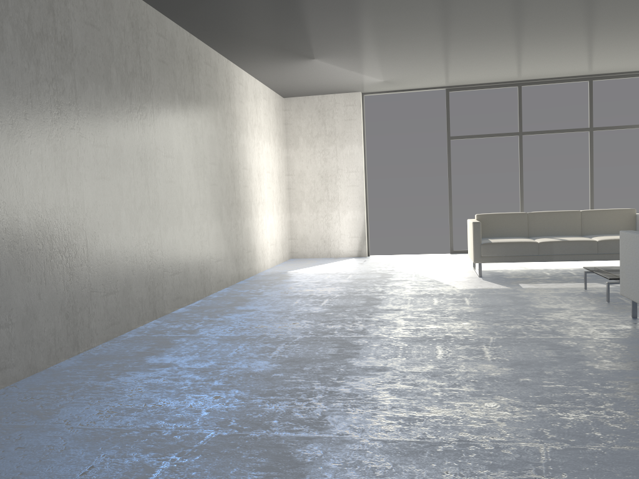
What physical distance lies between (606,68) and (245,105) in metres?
4.85

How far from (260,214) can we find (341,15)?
9.88 ft

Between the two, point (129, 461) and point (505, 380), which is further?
point (505, 380)

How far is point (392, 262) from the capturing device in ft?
24.8

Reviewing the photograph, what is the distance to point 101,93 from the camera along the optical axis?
373 centimetres

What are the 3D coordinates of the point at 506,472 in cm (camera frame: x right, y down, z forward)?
(59, 73, 174)

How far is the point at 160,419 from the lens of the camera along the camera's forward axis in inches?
90.4

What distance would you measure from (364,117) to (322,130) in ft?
2.16

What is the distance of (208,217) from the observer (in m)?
5.49

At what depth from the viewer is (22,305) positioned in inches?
116

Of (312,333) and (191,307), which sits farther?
(191,307)

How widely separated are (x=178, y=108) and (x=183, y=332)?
2.10 metres

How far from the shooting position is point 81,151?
3.49m

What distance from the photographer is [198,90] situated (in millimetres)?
5325

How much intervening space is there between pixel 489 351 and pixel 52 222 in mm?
2601

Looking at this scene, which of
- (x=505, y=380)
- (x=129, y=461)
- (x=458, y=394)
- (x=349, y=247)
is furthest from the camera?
(x=349, y=247)

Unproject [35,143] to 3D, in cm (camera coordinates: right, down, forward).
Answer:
(-158, -53, 308)

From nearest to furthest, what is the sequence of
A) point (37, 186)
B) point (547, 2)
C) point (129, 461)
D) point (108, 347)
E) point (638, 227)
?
point (129, 461), point (37, 186), point (108, 347), point (547, 2), point (638, 227)

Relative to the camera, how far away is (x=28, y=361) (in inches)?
117

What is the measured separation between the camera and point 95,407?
2470mm

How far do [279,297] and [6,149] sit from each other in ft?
9.23

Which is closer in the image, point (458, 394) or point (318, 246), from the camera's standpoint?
point (458, 394)

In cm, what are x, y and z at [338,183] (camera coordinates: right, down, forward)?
(29, -86, 849)
